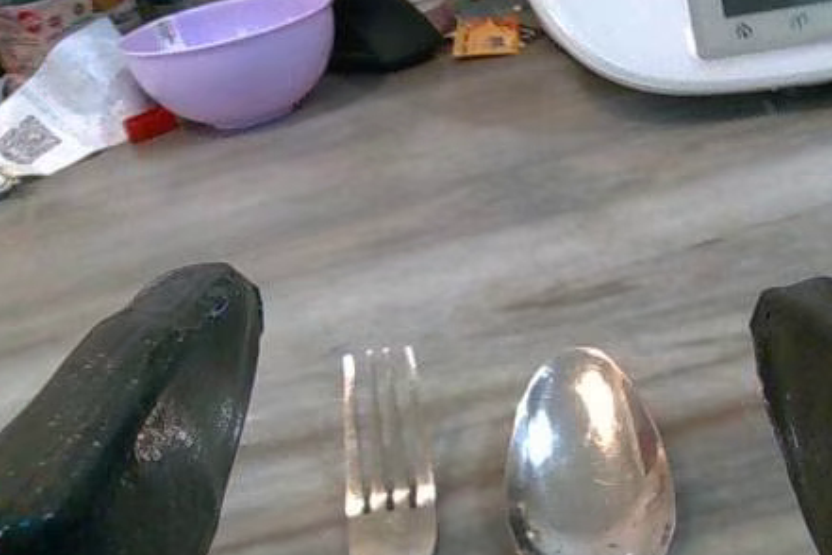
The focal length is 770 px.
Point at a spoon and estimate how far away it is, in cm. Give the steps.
Pixel: (593, 493)
Endpoints: (515, 552), (670, 544)
Span in the image = sqrt((670 - 515)^2 + (552 - 544)^2) = 155 px
Actual span: about 3.5 cm
Distance = focal length * actual span / span in the image = 770 * 3.5 / 155 = 17.4 cm
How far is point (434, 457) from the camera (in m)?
0.21
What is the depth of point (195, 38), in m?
0.54
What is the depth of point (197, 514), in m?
0.08
